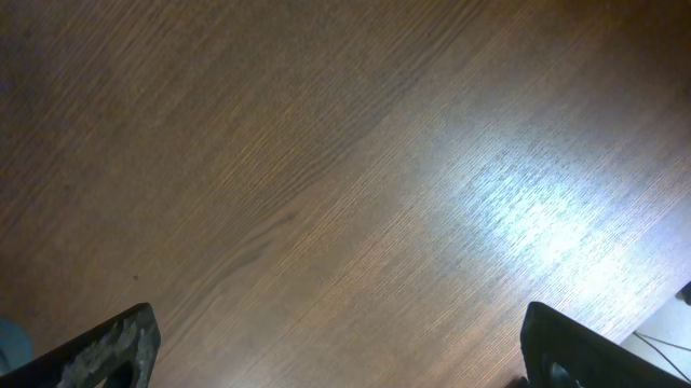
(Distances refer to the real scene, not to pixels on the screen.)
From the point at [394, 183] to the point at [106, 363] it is 268 mm.
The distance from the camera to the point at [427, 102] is 305 mm.
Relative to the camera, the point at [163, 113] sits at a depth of 283 mm.
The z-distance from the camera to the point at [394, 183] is 319 mm.
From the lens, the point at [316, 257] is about 327 mm away.
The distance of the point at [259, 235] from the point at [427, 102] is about 189 mm.
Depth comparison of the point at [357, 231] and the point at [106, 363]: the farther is the point at [357, 231].
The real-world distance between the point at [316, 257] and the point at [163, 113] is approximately 179 mm.
